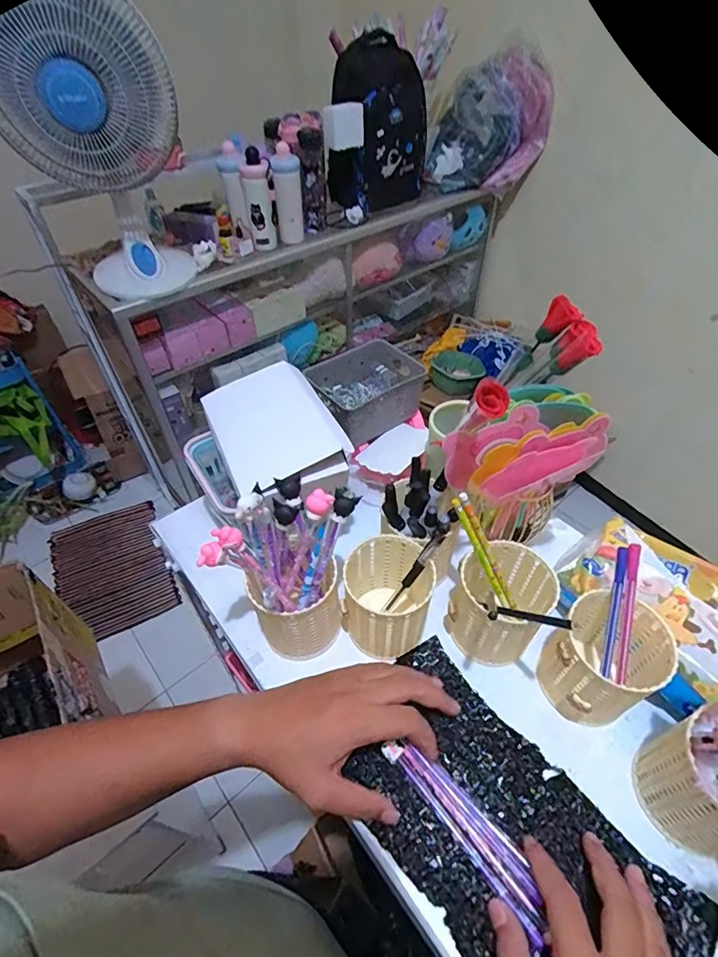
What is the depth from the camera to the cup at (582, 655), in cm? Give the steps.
Opposite edges: (545, 697), (660, 615)
Actual span across the view ≈ 12.7 cm
Span in the image = √((660 − 545)² + (697 − 615)²) = 141 px
Focal length ≈ 460 px
Depth = focal length × actual span ÷ span in the image = 460 × 12.7 ÷ 141 = 41.4 cm
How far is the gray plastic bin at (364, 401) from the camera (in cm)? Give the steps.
Opposite edges: (329, 410), (419, 362)
Actual span across the view ≈ 14.2 cm
Span in the image = √((419 − 329)² + (410 − 362)²) = 102 px
Depth = focal length × actual span ÷ span in the image = 460 × 14.2 ÷ 102 = 64.0 cm
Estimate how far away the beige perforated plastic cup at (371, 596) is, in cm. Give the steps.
Opposite edges: (390, 534), (390, 660)
Actual span across the view ≈ 12.6 cm
Span in the image = 660 − 534 = 126 px
Depth = focal length × actual span ÷ span in the image = 460 × 12.6 ÷ 126 = 46.0 cm
